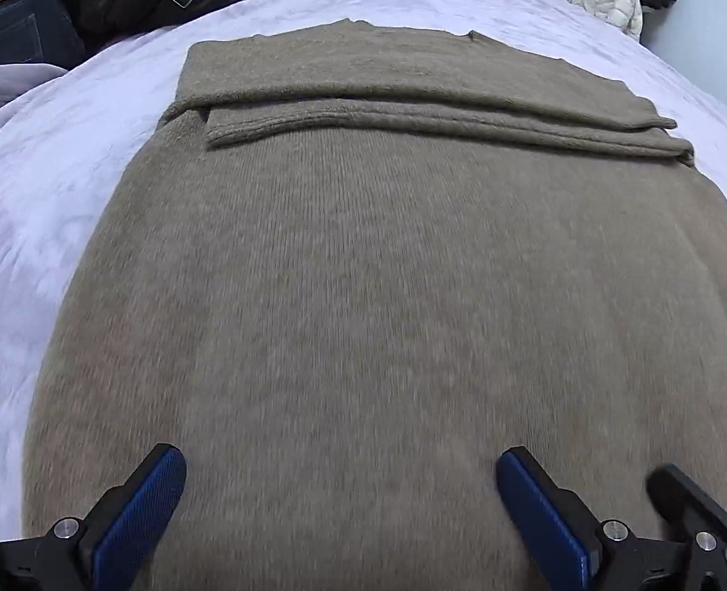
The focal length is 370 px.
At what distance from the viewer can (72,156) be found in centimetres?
18.4

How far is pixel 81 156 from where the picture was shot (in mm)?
182

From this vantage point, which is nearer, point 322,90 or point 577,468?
point 577,468

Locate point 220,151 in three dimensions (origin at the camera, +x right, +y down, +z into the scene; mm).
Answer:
(-73, -77, 176)

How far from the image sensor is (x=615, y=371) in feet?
0.362

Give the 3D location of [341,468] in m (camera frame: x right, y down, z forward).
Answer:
(-0.005, 0.044, 0.089)

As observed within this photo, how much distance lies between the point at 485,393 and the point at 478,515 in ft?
0.117

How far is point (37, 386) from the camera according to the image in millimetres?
92

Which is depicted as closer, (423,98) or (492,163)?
(492,163)

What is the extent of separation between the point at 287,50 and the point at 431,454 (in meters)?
0.311

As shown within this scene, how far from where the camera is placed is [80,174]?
167 mm

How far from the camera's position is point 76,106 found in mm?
242

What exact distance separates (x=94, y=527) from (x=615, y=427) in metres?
0.150

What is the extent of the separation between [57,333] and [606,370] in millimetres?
201

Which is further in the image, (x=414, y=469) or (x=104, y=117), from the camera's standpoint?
(x=104, y=117)

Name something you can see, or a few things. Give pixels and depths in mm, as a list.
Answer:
- taupe-brown knitted sweater (397,305): 120 mm

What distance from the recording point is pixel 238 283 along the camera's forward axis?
0.123 meters

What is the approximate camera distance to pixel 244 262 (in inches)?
5.07
